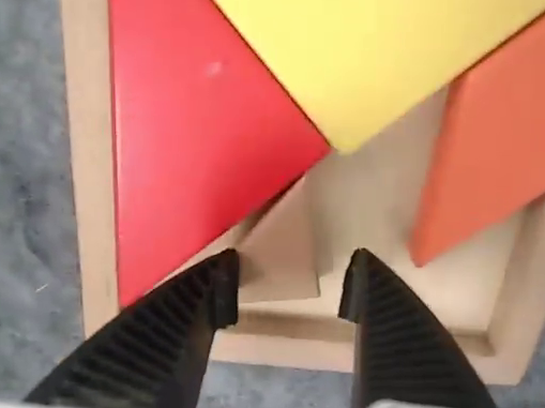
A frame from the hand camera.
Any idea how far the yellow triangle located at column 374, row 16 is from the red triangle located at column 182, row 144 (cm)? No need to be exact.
5
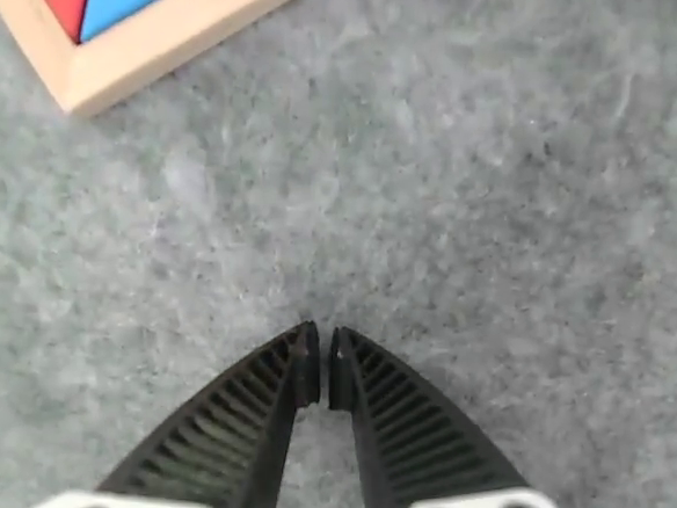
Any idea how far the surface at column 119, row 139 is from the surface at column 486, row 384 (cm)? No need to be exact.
10
